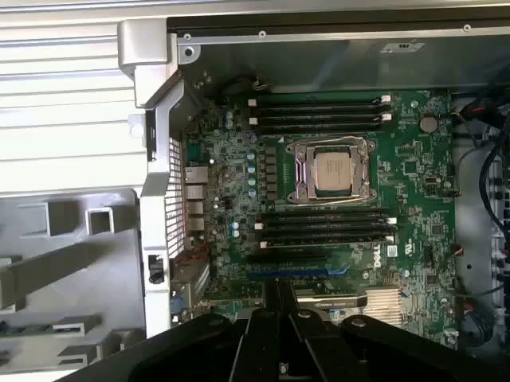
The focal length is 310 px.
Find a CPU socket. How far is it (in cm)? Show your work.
Location: (331, 165)
Edge pixels: (295, 171), (368, 169)
Apparent size = sqrt((368 - 295)^2 + (171 - 169)^2) = 73 px
Physical size ≈ 8.2 cm
Depth = focal length * physical size / apparent size = 310 * 8.2 / 73 = 34.8 cm
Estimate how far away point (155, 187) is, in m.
0.214
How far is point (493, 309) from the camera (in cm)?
35.5
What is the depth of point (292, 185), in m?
0.358
